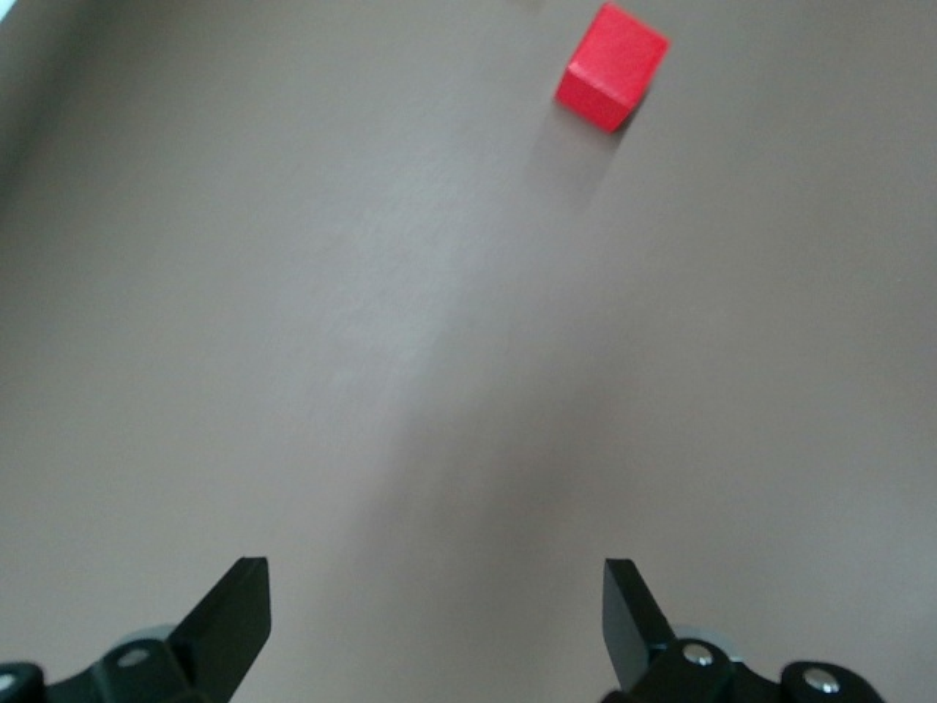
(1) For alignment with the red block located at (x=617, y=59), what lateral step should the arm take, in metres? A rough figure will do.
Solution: right: 0.10 metres
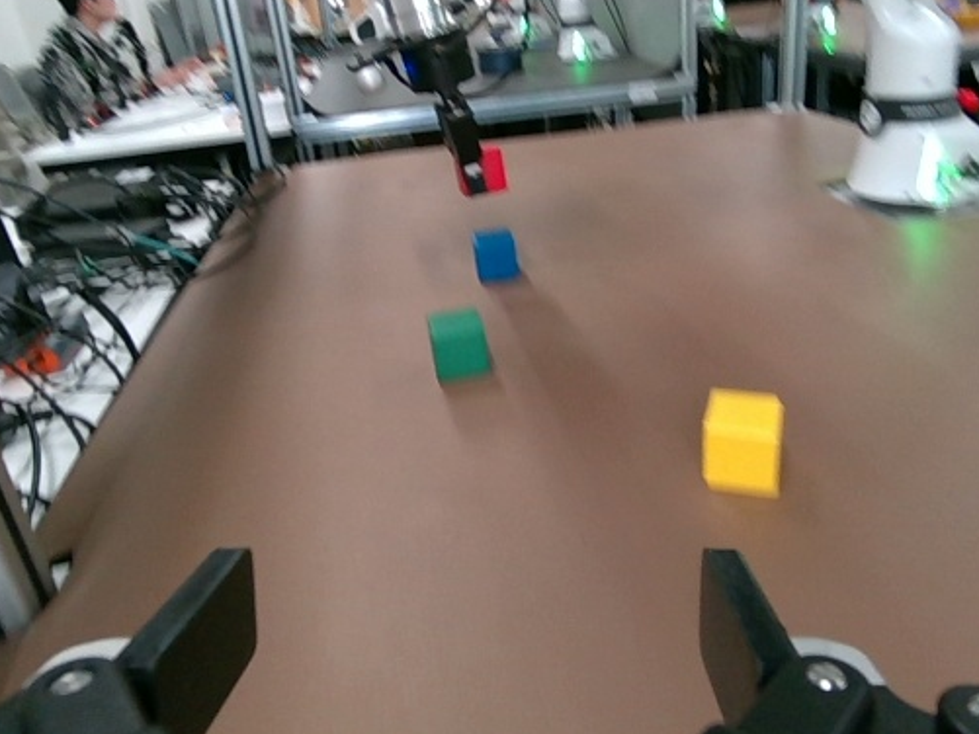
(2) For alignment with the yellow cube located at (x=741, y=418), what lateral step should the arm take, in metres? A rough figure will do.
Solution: right: 0.16 metres
